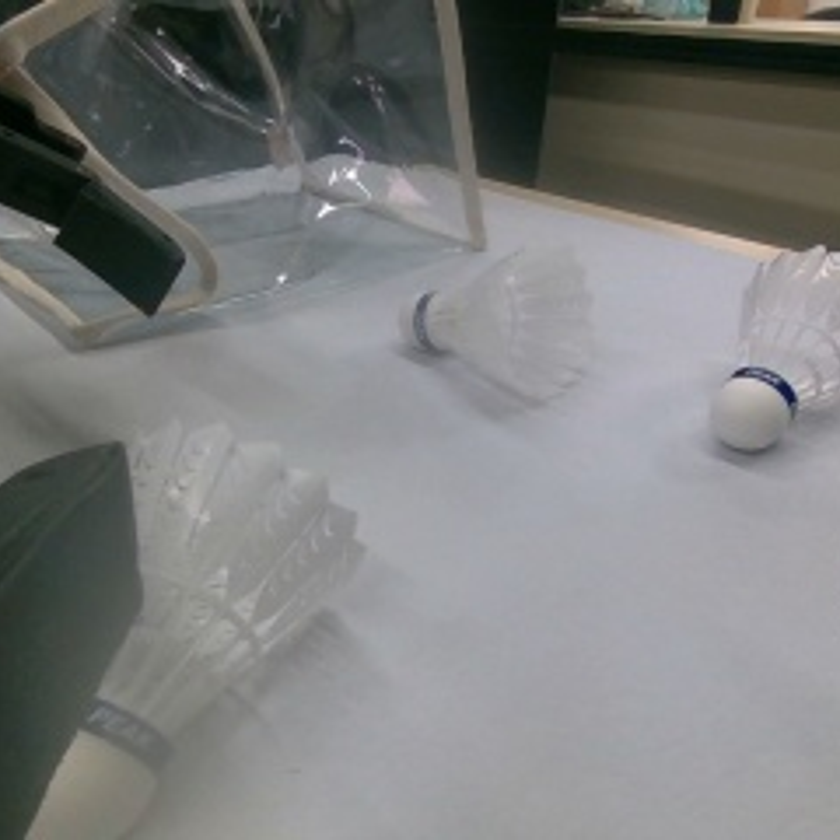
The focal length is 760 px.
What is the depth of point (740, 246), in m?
0.542
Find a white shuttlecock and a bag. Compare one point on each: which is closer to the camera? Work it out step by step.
White shuttlecock: at (827, 316), depth ≈ 26.8 cm
Bag: at (264, 113), depth ≈ 42.6 cm
Compare the depths: 26.8 < 42.6
Closer to the camera: white shuttlecock
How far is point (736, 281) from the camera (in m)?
0.416
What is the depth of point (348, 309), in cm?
38.0
